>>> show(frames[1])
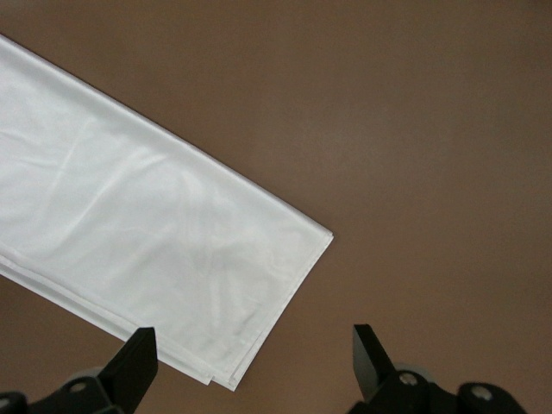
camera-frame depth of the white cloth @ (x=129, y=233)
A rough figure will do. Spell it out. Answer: Fifty-eight centimetres.
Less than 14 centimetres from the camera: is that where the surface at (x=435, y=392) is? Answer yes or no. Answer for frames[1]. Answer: Yes.
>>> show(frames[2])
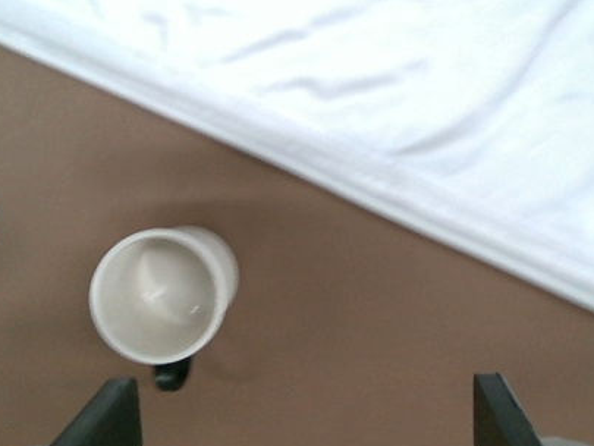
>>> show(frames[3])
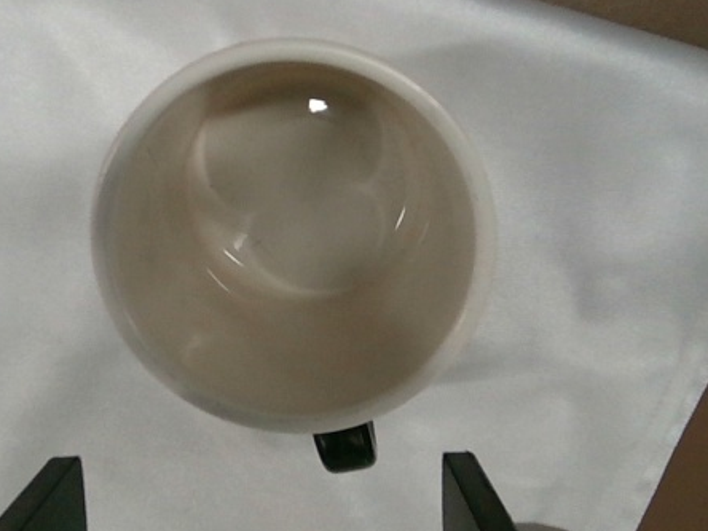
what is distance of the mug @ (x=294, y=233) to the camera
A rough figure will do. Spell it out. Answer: Twenty-three centimetres.
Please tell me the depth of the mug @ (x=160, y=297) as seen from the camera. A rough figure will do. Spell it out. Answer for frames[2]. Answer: Forty-eight centimetres.
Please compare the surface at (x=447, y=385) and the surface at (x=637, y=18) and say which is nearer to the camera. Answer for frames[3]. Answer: The surface at (x=637, y=18).
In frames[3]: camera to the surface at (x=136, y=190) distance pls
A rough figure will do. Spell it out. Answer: Nineteen centimetres.
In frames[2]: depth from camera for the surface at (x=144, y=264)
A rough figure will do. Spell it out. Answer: Forty-seven centimetres.
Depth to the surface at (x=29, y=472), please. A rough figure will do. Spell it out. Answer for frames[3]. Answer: Twenty-six centimetres.
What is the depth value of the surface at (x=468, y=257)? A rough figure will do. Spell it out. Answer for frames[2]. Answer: Forty-eight centimetres.
